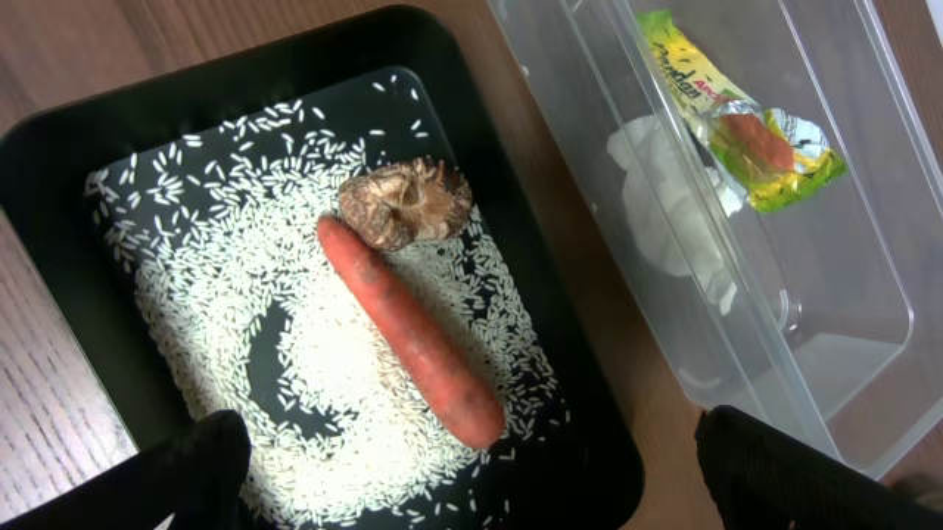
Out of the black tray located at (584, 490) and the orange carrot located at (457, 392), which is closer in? The orange carrot.
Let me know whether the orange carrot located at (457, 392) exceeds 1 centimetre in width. Yep.
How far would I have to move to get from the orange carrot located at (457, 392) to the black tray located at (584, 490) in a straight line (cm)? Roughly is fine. About 10 centimetres.
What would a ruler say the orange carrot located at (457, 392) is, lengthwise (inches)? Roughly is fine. About 5 inches.
